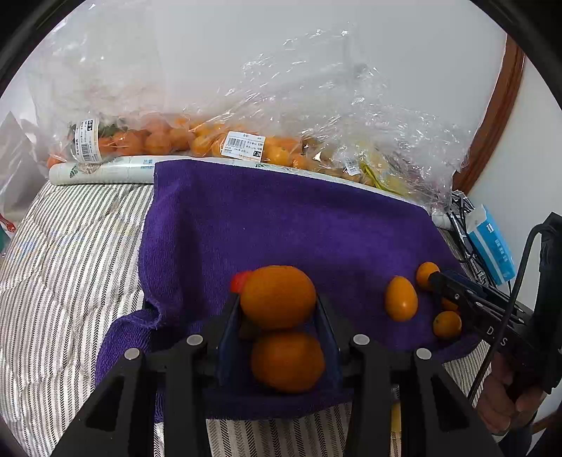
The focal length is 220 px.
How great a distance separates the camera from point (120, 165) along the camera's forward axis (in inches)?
7.40

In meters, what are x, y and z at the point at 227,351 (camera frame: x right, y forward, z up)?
(-0.020, 0.079, -0.044)

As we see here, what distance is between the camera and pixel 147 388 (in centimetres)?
5.5

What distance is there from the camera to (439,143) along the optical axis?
25.7cm

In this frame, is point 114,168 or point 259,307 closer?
point 259,307

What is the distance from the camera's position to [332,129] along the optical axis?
28.5 cm

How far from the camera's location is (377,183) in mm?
278

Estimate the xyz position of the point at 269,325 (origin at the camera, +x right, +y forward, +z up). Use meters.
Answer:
(-0.004, 0.102, -0.041)

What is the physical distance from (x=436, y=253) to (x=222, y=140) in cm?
32.9

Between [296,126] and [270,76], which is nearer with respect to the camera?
[270,76]

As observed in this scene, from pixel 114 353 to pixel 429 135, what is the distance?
0.457 m

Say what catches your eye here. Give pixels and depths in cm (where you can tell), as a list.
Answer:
- striped bedcover (70, 264)
- small red fruit (241, 280)
- large orange (278, 297): 10.1 cm
- purple towel (281, 225): 21.3 cm

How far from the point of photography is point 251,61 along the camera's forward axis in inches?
8.25

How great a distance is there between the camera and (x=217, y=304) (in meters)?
0.146

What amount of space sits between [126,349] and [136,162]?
20.3cm

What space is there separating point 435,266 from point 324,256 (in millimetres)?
136

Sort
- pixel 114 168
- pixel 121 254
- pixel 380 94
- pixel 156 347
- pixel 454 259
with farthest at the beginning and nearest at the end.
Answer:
1. pixel 380 94
2. pixel 454 259
3. pixel 114 168
4. pixel 121 254
5. pixel 156 347

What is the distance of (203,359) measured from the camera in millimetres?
70
